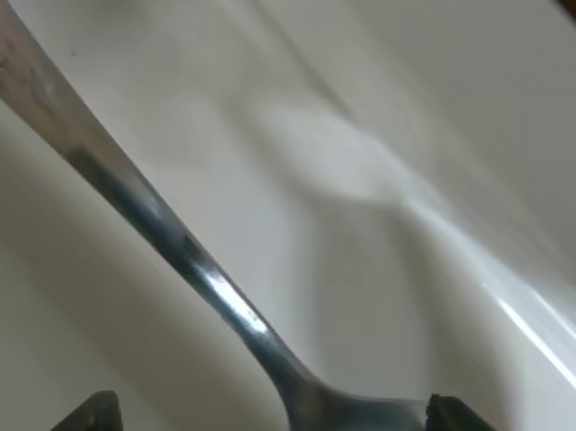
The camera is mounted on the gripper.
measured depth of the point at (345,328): 14 cm
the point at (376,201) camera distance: 13 cm
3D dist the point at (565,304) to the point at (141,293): 9 cm
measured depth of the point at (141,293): 14 cm
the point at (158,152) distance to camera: 13 cm
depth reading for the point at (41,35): 13 cm
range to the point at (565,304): 13 cm
